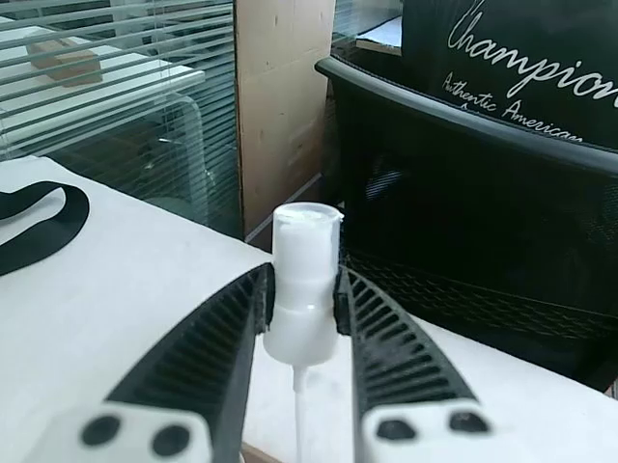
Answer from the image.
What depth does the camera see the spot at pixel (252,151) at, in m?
Depth: 1.243 m.
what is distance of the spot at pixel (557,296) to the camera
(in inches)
Looks like 21.8 in.
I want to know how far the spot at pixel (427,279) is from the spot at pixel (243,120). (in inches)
Best guess: 29.0 in.
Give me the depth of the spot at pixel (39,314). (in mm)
Maybe 421 mm.
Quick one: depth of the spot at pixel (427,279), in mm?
It's 610 mm away.
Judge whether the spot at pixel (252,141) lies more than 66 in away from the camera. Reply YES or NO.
NO
